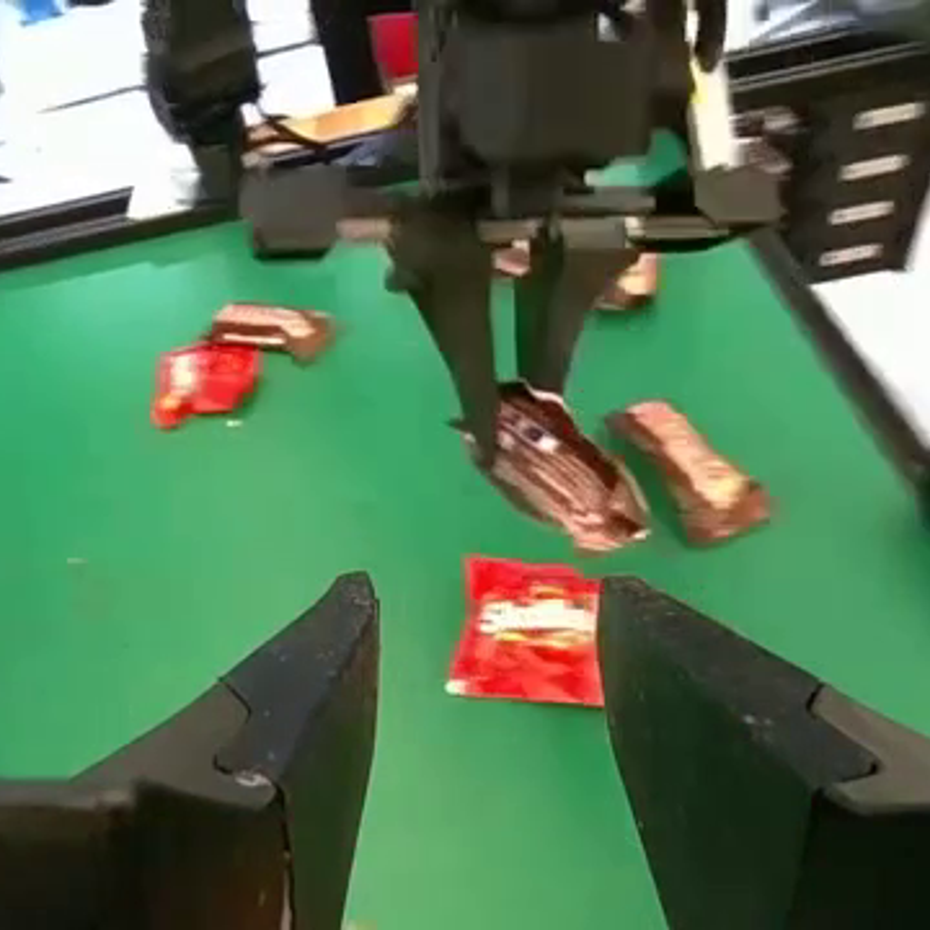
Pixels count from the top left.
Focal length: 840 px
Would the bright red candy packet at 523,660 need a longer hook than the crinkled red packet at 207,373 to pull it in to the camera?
No
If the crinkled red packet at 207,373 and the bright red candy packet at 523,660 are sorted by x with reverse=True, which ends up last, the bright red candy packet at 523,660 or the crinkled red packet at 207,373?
The crinkled red packet
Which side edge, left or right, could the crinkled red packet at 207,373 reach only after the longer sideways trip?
Right
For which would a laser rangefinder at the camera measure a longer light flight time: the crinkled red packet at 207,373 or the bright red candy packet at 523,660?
The crinkled red packet
